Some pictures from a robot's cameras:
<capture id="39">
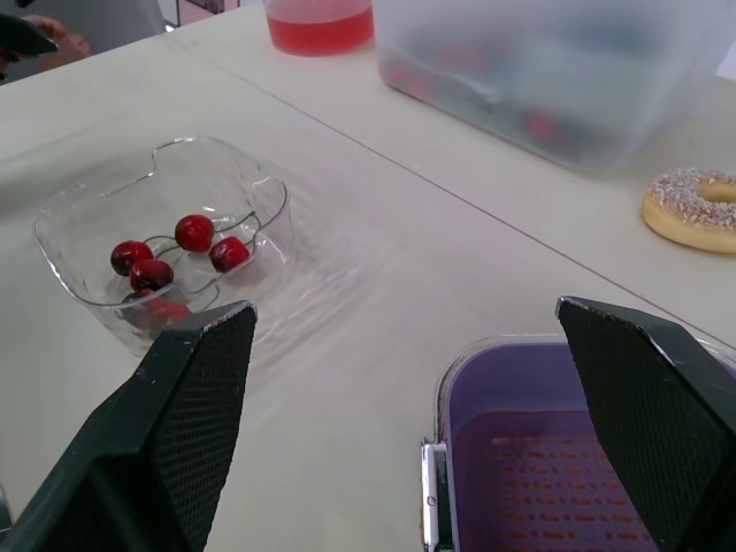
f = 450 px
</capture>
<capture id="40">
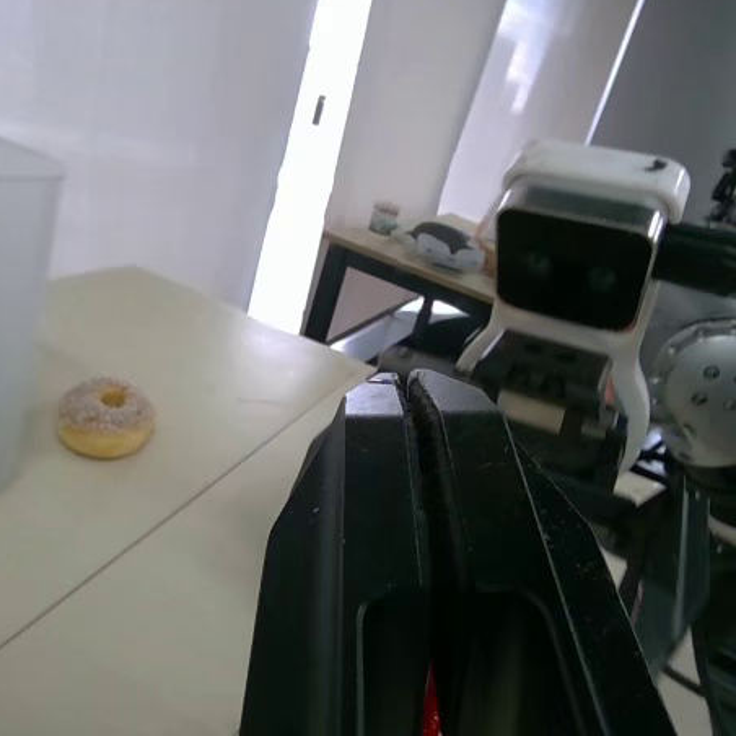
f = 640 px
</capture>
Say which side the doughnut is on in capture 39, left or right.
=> Right
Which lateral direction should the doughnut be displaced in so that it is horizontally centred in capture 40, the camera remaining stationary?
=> Right
